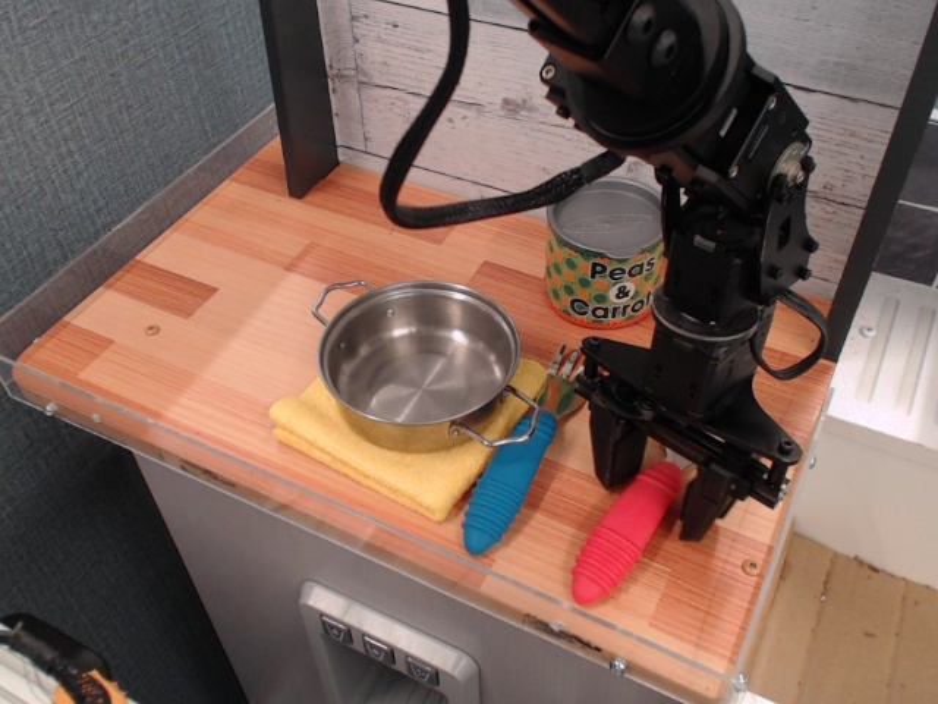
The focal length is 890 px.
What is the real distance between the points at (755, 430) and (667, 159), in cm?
15.6
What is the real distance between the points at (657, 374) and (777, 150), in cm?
11.1
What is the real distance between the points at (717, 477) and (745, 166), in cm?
14.0
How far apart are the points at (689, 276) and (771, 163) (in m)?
0.059
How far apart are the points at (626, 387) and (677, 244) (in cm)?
8.5
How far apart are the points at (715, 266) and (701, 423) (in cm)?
7.1
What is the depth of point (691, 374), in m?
0.349
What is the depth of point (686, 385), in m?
0.353
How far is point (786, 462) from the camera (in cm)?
34.3
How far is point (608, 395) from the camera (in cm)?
39.1
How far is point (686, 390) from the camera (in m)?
0.354
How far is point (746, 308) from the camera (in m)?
0.336
